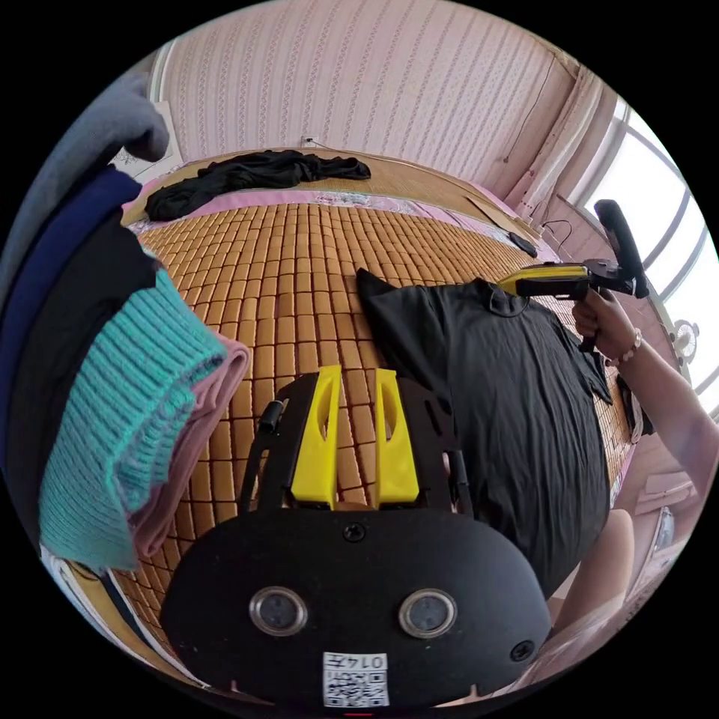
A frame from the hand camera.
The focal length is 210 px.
**Question:** From the camera's point of view, is the spot at <389, 326> or the spot at <261, 225> farther away?
**Answer:** the spot at <261, 225>

**Question:** Find which of the spot at <240, 334> and the spot at <293, 440> lies farther from the camera.
**Answer:** the spot at <240, 334>

**Question:** depth from camera for the spot at <216, 208>
**Answer:** about 34.5 cm

**Question:** how far apart the spot at <363, 395> and the spot at <261, 225>
**Answer:** about 38.4 cm

**Question:** Let me know the depth of the spot at <363, 395>.
**Answer:** about 22.2 cm

**Question:** Can you measure the spot at <293, 440> to the spot at <389, 326>?
**Answer:** about 20.5 cm

**Question:** Work out how far the spot at <523, 317> is from the camera's viewpoint.
**Answer:** about 36.6 cm

